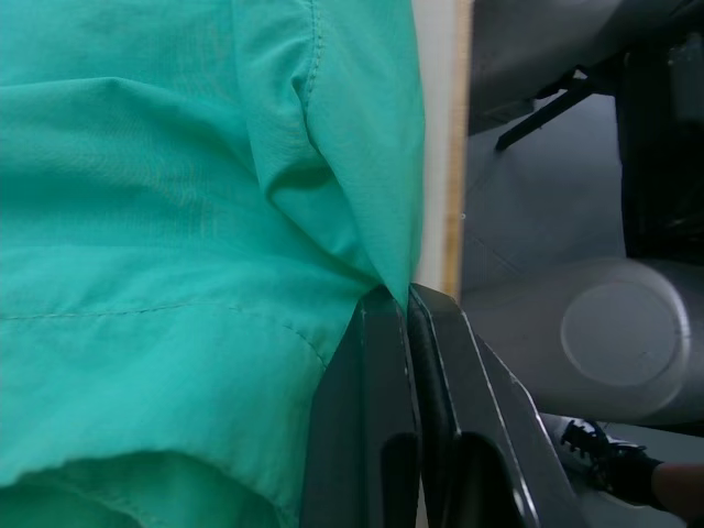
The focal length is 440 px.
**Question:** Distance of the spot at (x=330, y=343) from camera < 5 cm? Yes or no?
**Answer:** no

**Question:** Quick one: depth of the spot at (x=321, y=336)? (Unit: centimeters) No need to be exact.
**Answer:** approximately 9 cm

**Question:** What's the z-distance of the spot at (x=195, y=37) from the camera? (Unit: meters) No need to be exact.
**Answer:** approximately 0.10 m

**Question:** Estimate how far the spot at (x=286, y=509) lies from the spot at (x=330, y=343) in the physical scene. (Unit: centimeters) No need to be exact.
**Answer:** approximately 3 cm

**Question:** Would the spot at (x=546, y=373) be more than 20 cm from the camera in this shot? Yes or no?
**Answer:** yes

